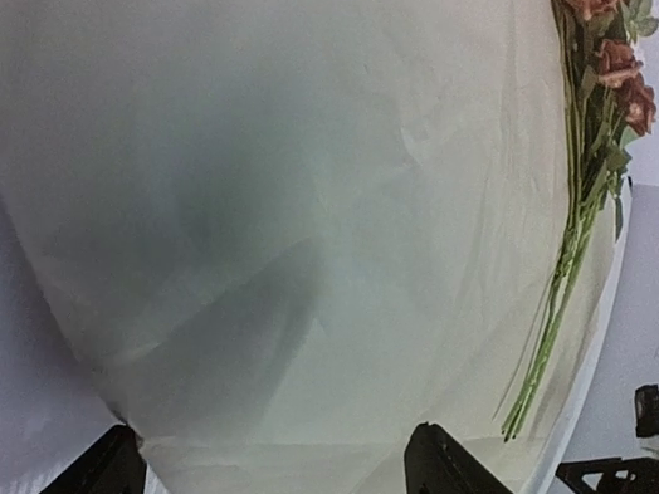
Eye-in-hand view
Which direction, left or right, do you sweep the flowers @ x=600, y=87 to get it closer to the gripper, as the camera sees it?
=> left
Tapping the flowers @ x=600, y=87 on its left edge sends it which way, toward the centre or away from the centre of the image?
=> away from the centre
